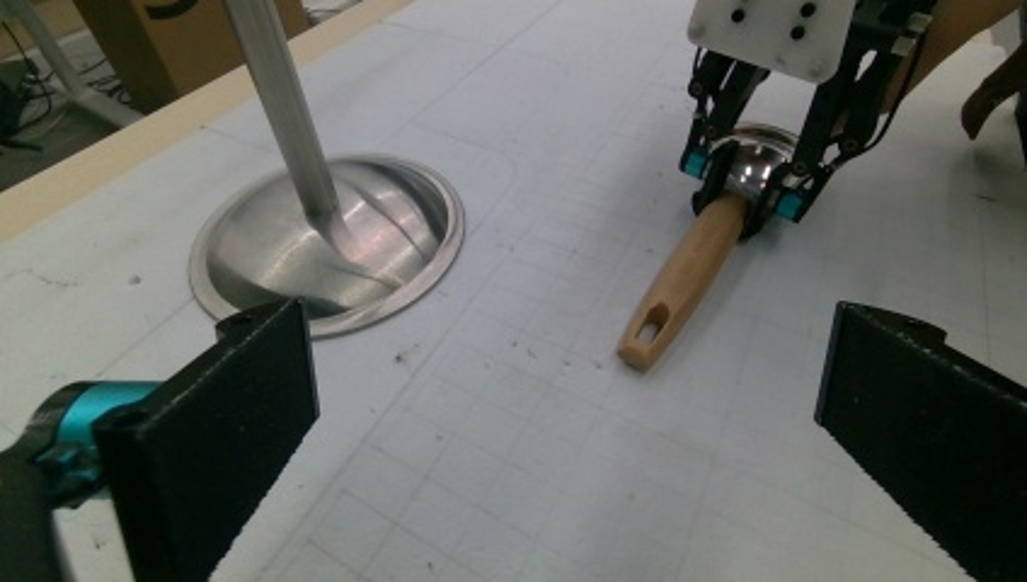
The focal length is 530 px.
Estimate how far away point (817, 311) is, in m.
0.256
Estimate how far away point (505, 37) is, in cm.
49.2
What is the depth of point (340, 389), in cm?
22.7
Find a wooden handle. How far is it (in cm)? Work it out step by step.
Pixel: (693, 265)
Opposite edges: (664, 266), (704, 293)
Size in the image = sqrt((704 - 664)^2 + (293 - 266)^2) = 48 px
Actual size: about 2.2 cm
Depth = focal length * actual size / size in the image = 530 * 2.2 / 48 = 24.3 cm
